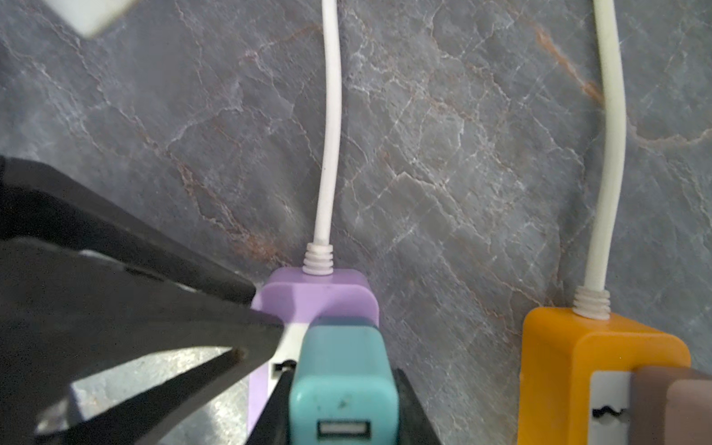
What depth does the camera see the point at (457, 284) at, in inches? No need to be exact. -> The point at (457, 284) sits about 6 inches away.
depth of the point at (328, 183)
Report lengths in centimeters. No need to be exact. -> 14 centimeters or so.
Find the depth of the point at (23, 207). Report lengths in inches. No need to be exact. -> Approximately 3 inches.
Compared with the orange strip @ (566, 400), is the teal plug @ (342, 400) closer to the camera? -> Yes.
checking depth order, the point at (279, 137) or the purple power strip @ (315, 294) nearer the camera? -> Should be the purple power strip @ (315, 294).
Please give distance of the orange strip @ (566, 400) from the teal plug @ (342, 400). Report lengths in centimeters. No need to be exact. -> 11 centimeters or so.
